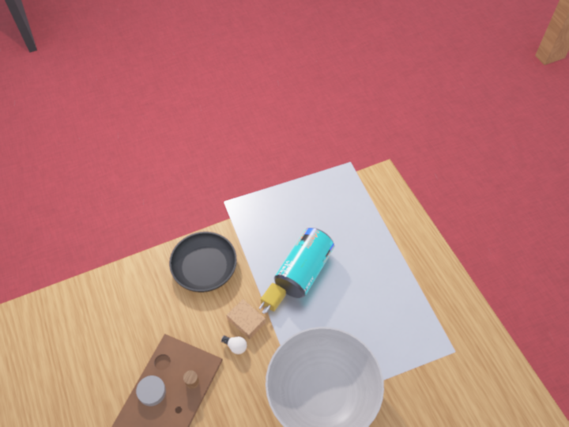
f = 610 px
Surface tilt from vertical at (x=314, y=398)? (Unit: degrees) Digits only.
90
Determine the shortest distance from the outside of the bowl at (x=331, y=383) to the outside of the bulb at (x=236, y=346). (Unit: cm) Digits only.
7
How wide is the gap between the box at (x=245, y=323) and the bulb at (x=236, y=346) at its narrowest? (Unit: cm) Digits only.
1
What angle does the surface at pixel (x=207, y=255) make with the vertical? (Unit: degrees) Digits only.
90
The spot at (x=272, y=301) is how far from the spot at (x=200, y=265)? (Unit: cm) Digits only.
17
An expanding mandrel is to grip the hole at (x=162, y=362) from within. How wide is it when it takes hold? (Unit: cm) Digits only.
3
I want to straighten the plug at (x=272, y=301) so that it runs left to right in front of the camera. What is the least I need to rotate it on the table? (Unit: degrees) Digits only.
57
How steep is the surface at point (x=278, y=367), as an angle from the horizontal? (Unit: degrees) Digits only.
60
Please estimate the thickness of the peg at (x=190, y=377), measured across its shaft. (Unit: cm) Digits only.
2
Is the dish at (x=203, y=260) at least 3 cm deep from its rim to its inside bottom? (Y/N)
N
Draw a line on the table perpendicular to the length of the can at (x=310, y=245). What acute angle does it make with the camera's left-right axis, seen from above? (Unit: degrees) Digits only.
31
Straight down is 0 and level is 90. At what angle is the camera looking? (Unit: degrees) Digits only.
33
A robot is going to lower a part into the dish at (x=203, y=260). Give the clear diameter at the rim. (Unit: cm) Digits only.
12
